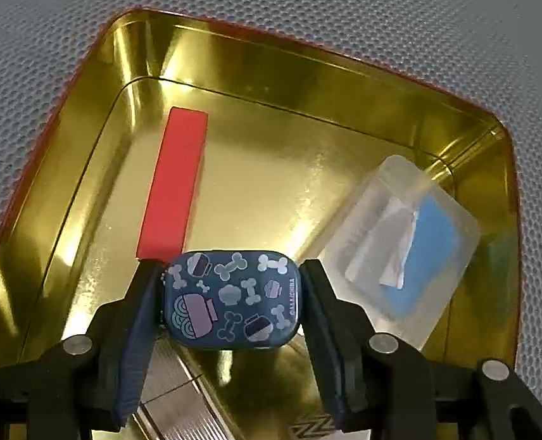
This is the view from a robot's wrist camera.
Query: Locate a small blue tin with one point.
Result: (232, 299)
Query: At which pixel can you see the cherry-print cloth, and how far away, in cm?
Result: Not in view
